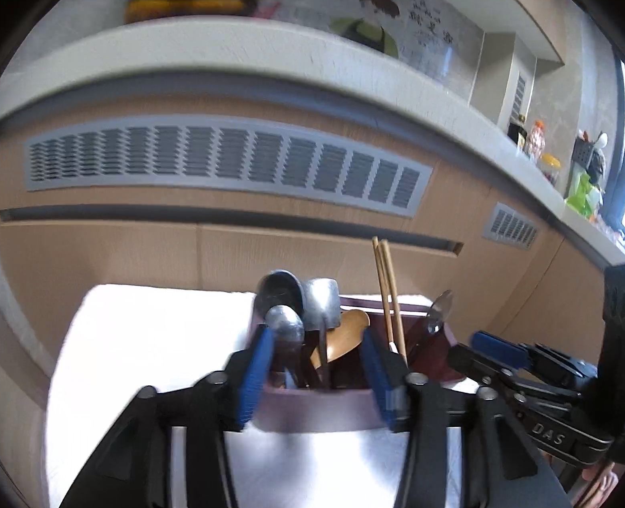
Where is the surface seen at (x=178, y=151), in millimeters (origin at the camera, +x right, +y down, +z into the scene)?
(-143, -111, 217)

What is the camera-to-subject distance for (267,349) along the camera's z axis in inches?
4.20

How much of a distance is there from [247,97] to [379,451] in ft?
1.245

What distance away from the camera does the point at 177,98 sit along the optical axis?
185 mm

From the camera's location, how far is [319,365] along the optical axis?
0.619 feet

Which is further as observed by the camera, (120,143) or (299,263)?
(299,263)

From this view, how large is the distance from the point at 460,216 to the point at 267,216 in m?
0.308

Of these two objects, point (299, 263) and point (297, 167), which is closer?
point (297, 167)

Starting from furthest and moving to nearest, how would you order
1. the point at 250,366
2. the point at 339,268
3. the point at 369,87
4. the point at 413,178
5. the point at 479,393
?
the point at 339,268 → the point at 413,178 → the point at 369,87 → the point at 250,366 → the point at 479,393

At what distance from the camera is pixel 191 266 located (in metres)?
0.299

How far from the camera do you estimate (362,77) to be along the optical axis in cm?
19.5

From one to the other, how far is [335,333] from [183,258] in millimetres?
218

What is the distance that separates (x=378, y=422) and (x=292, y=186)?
0.867ft

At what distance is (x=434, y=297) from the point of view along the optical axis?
18.06 inches

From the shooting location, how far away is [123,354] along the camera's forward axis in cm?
19.2

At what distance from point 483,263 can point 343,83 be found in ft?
1.533

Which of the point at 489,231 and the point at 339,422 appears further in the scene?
the point at 489,231

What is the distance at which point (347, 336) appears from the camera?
19.4cm

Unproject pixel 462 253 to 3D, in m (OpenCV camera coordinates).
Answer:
(0.289, -0.004, 0.409)

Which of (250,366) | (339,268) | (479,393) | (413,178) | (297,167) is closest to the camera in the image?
(479,393)

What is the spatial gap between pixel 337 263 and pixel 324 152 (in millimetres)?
161

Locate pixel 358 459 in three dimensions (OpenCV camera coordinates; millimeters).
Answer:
(44, 196, 172)

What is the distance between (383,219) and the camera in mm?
326
